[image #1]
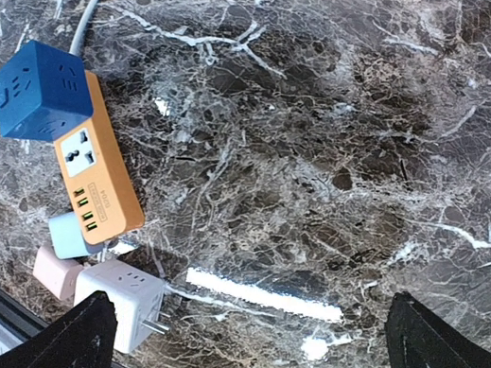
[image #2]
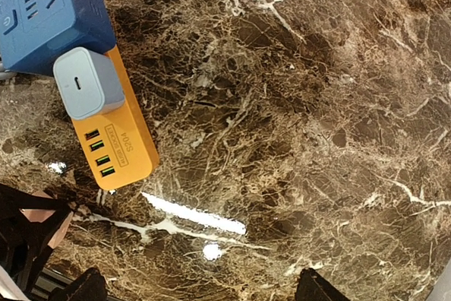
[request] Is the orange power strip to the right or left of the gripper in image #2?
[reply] left
